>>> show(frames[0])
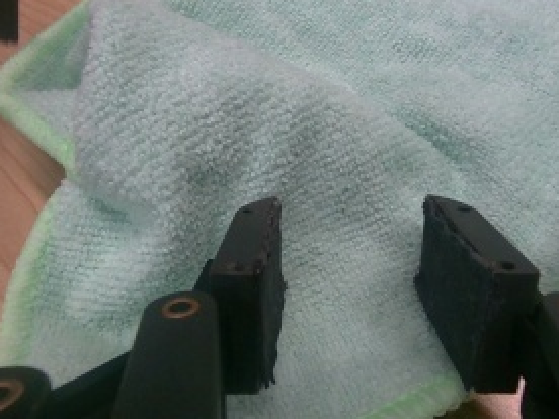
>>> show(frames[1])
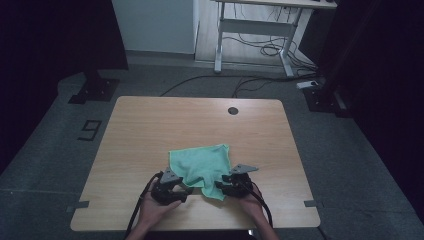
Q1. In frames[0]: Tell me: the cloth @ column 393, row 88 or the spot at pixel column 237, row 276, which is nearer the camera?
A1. The spot at pixel column 237, row 276

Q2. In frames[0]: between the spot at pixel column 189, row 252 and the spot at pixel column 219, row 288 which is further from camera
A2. The spot at pixel column 189, row 252

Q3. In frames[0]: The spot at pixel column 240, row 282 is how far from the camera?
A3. 0.068 m

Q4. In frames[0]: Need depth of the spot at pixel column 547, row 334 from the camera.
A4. 0.061 m

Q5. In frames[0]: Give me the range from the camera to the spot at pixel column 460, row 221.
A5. 0.080 m

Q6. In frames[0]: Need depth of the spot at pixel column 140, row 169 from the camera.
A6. 0.095 m

